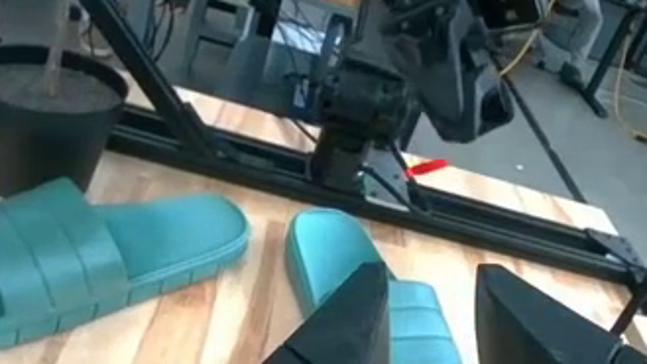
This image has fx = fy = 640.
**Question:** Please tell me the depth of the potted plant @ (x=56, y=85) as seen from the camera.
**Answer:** 54.3 cm

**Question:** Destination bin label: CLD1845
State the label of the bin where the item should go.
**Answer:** The item should go to the bin labelled CLD1845.

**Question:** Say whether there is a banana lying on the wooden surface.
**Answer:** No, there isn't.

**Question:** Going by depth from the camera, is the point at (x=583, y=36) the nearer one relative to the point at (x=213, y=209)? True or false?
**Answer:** false

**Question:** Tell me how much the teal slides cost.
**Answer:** Can't tell from the photo.

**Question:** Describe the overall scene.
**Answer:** A pair of teal slide sandals rests on a striped wooden tabletop, with dark gripper fingers reaching in from the bottom edge. A black pot stands at the left, and a black metal frame with dark robotic-looking equipment runs across the back. Beyond it is a grey floor with cables and furniture legs.

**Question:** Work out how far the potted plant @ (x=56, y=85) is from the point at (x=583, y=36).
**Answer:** 478.0 cm

